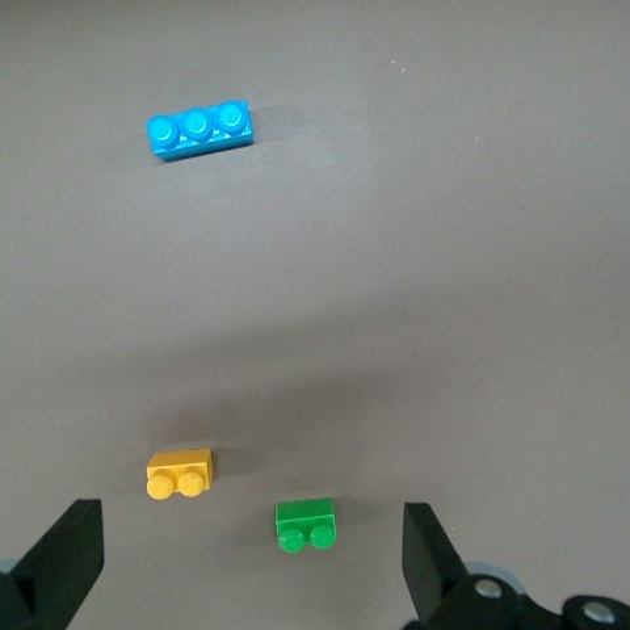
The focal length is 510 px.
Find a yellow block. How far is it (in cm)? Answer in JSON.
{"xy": [176, 471], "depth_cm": 52.1}
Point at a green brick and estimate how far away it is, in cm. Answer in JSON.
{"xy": [302, 521], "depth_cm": 54.2}
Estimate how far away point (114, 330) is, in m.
0.54
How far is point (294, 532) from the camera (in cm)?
53.2
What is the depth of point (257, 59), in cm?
49.5
